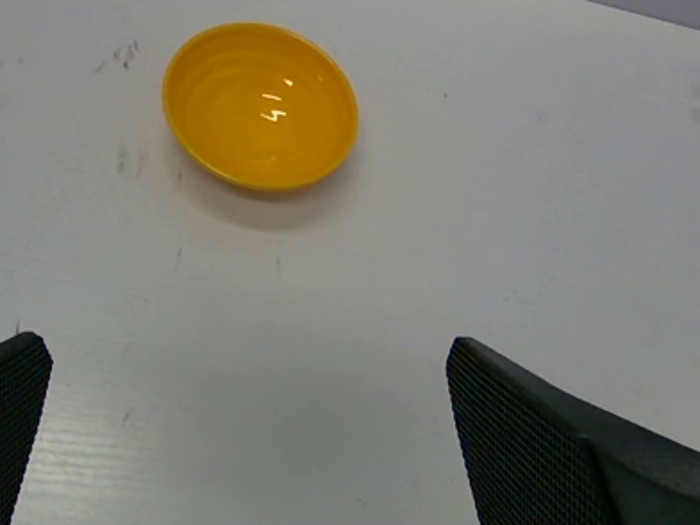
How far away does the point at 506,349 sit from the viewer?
0.481 meters

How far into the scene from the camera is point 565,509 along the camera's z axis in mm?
94

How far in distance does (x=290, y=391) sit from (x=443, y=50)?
0.311m

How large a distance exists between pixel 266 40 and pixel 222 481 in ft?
0.938

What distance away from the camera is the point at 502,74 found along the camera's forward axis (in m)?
0.582

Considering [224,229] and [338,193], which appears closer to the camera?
[224,229]

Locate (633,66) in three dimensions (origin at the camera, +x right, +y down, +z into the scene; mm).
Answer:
(244, -170, 635)

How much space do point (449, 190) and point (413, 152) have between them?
1.49 inches

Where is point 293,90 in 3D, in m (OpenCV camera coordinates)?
(-0.039, -0.119, 0.481)

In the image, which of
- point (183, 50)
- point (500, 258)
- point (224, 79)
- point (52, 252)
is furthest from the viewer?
point (500, 258)

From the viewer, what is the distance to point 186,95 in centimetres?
44.5

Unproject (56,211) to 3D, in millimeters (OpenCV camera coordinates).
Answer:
(-181, -32, 415)

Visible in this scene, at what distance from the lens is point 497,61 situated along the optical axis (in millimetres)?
586

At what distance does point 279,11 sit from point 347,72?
0.234 feet

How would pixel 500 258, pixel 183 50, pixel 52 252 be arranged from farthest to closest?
pixel 500 258
pixel 183 50
pixel 52 252

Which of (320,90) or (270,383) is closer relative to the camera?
(270,383)

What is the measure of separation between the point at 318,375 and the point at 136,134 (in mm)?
199

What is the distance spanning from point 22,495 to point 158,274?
147mm

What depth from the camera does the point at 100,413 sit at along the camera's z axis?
37.8 cm

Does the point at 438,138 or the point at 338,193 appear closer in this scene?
the point at 338,193

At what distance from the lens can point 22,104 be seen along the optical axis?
1.428 feet

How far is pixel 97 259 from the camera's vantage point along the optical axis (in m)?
0.412

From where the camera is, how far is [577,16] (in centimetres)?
63.9
